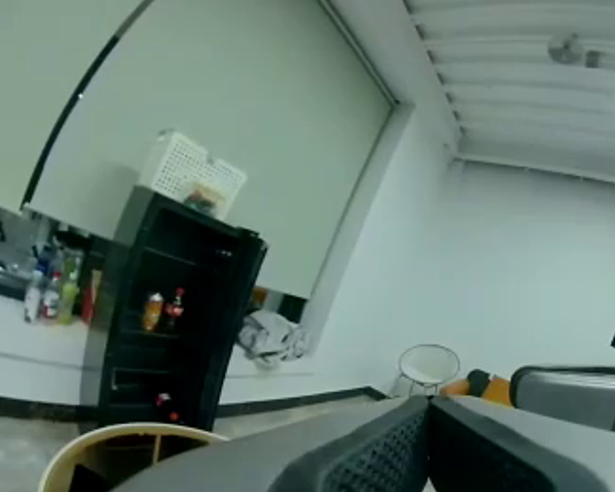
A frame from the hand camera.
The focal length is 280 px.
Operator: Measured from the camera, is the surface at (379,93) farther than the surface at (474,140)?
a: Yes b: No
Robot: b
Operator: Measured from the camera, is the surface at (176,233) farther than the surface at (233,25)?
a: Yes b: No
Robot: b
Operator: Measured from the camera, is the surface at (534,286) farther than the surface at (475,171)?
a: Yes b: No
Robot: b
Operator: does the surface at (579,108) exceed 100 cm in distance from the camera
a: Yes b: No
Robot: a
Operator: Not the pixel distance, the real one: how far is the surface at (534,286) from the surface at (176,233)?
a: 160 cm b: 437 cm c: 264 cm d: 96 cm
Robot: c
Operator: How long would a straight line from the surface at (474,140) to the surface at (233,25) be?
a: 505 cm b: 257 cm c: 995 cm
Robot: b
